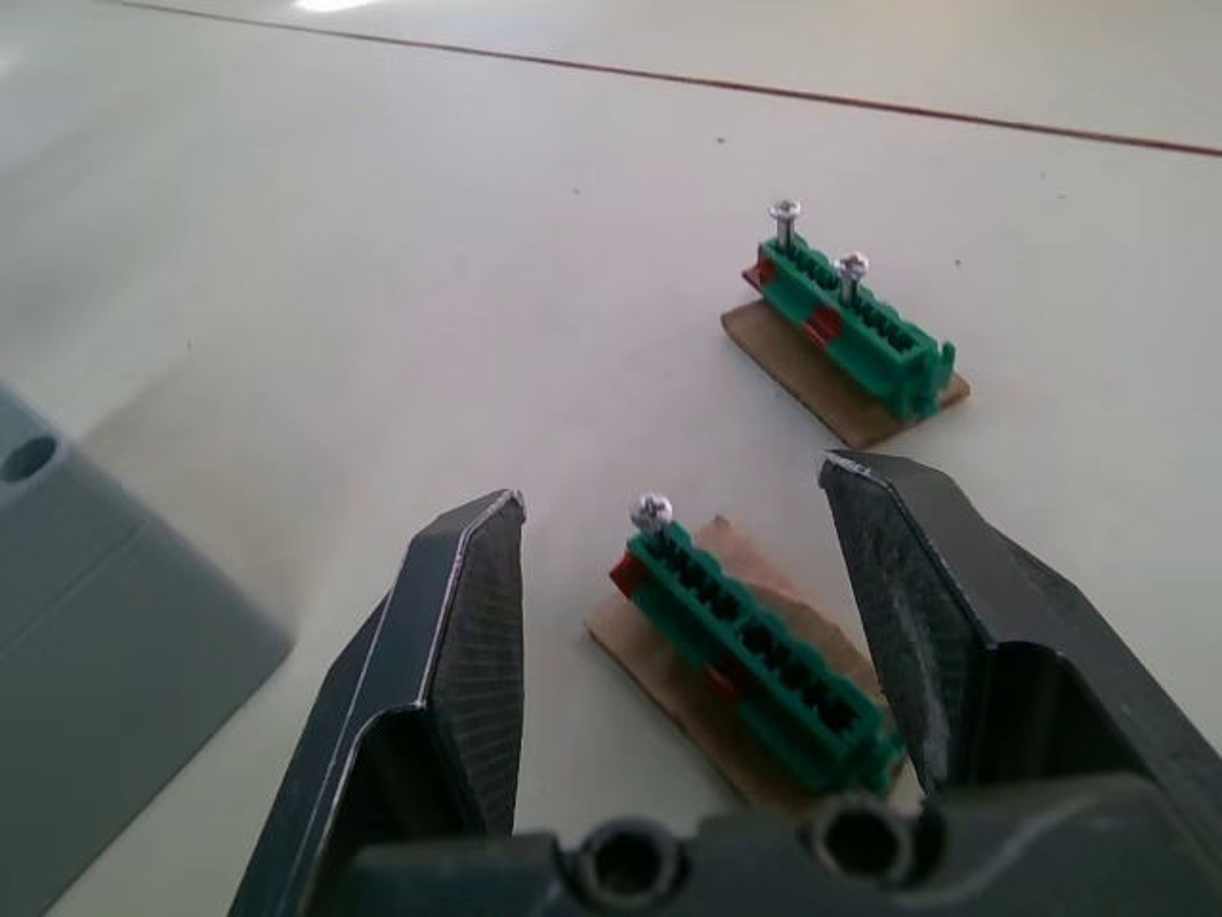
Query: If fog creeps into the image from the bottom edge, which of the screw at pixel (783, 211) or the green terminal block at pixel (829, 734) is swallowed first?
Result: the green terminal block
Query: Want the green terminal block at pixel (829, 734) farther from the image centre? Push it from which side, left or right?
Result: left
